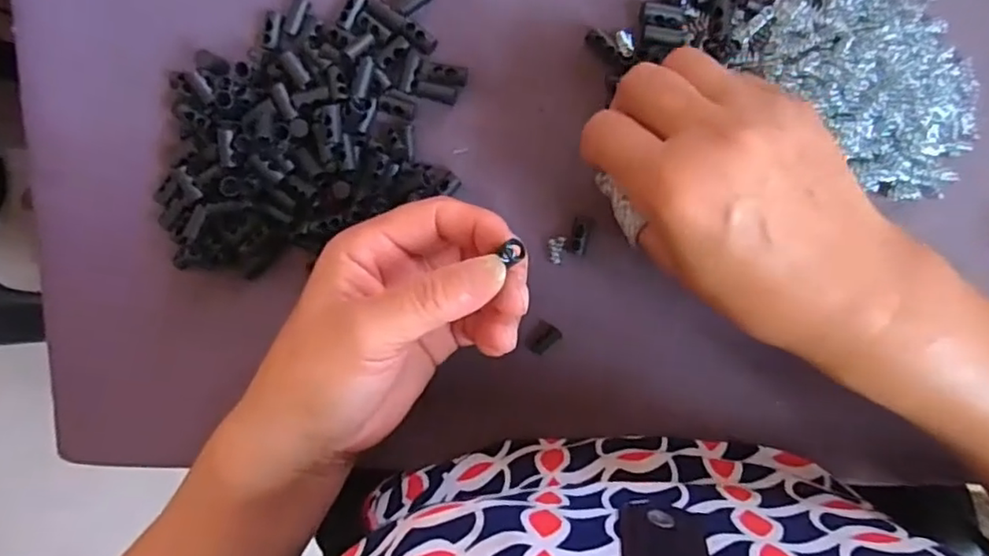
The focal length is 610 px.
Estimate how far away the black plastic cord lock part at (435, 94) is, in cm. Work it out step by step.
Edge pixels: (415, 87), (456, 98)
Actual span: about 2.1 cm
Span in the image = sqrt((456 - 415)^2 + (98 - 87)^2) = 42 px
Depth = focal length * actual span / span in the image = 610 * 2.1 / 42 = 30.5 cm
